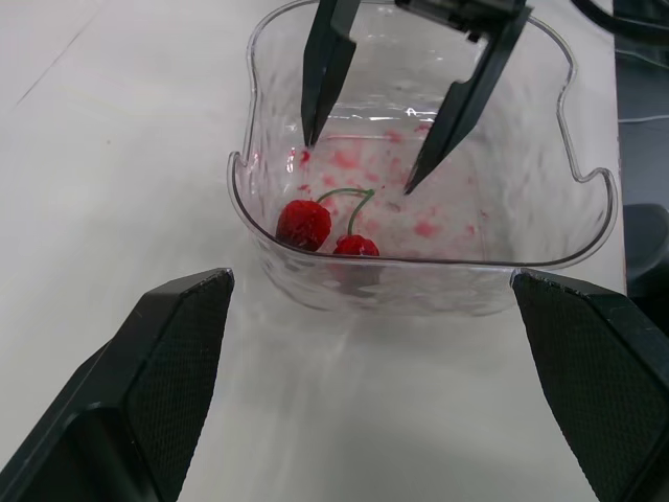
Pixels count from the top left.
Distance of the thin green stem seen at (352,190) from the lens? 240 millimetres.
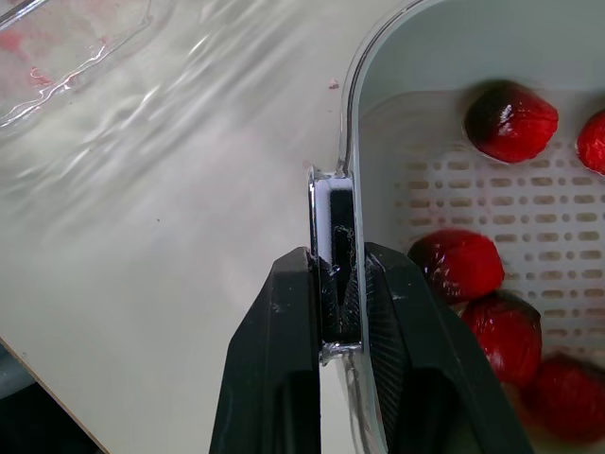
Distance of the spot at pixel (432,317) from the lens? 65 millimetres.
